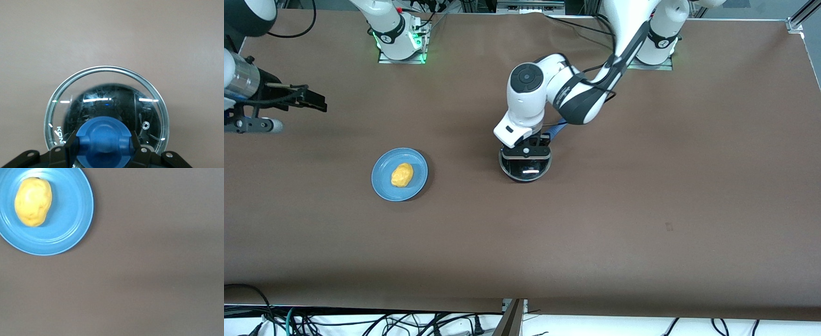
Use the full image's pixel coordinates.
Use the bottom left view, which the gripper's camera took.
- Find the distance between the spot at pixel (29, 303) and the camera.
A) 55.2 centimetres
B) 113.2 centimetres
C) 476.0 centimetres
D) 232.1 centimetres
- A
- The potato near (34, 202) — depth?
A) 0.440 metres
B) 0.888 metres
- A
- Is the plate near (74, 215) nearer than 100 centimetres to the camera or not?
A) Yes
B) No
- A
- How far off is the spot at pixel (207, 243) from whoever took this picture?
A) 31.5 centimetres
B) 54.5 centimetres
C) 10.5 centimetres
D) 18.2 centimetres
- B
